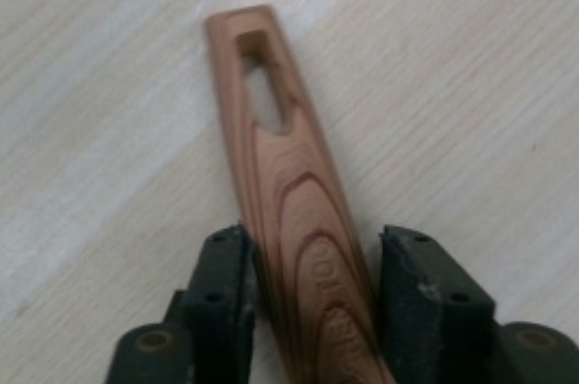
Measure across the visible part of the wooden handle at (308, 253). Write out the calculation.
True size ≈ 2.0 cm
Edges: (259, 267), (357, 240)
Size in the image = sqrt((357 - 259)^2 + (267 - 240)^2) = 102 px
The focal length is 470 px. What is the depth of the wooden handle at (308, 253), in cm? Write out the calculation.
Distance from the camera = focal length * true size / size in the image = 470 * 2.0 / 102 = 9.2 cm
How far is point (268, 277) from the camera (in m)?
0.094
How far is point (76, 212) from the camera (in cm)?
11.3
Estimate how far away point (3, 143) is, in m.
0.112
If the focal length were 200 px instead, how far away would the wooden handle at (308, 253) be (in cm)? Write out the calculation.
Distance from the camera = focal length * true size / size in the image = 200 * 2.0 / 102 = 3.9 cm
